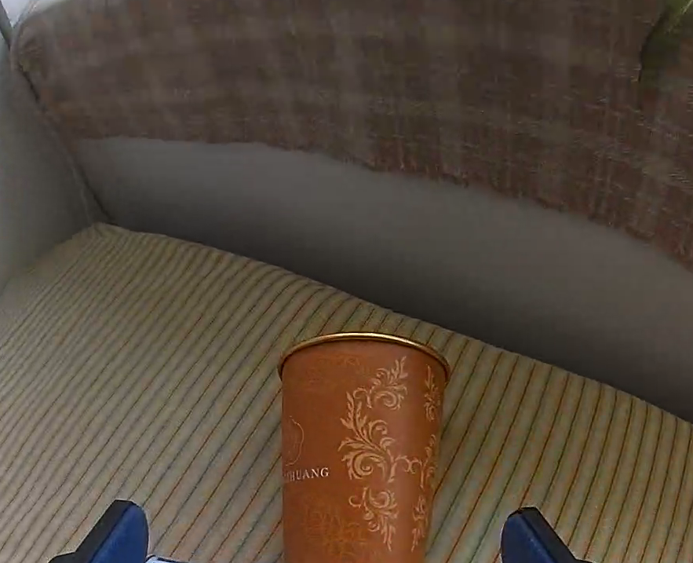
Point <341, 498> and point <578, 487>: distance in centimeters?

12.1

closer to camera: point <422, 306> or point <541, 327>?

point <541, 327>

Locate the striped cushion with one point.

<129, 360>

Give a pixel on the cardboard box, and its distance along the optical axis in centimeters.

not in frame

